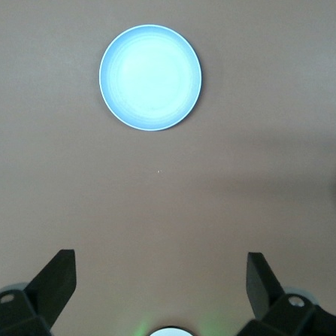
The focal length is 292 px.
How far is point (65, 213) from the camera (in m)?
0.655
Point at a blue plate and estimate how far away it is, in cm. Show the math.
Location: (150, 78)
Opposite edges: (113, 40), (187, 115)
Size in pixels = √((187 − 113)² + (115 − 40)²) = 105 px
Physical size ≈ 20.1 cm
Depth = focal length × physical size / size in pixels = 292 × 20.1 / 105 = 55.9 cm
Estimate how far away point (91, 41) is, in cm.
57.7
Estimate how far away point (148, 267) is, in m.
0.673
